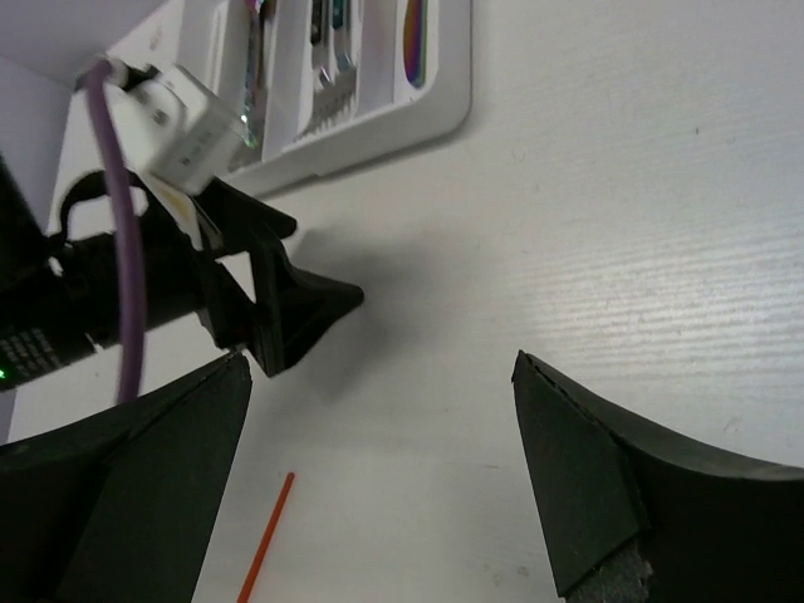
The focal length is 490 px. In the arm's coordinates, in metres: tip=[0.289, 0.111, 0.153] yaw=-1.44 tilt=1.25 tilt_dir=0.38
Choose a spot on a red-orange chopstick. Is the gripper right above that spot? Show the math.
Red-orange chopstick: at (274, 515)
Spot straight below the gripper: (546, 401)
Gap right in the picture ≈ -0.206 m
Gap up in the picture ≈ -0.071 m
Picture right, in the arm's axes = (cos(yaw), sin(yaw)) = (cos(-1.44), sin(-1.44)) = (0.130, -0.991)
Picture up, in the arm's axes = (-sin(yaw), cos(yaw)) = (0.991, 0.130)
Move = gap right × picture right + gap up × picture up = -0.206 × (0.130, -0.991) + (-0.071) × (0.991, 0.130) = (-0.097, 0.195) m
New position = tip + move = (0.289, 0.111) + (-0.097, 0.195) = (0.192, 0.306) m
Length of the move = √((-0.097)² + 0.195²) = 0.218 m
Lined up (within 0.02 m)? 0.218 ≥ 0.02, so no
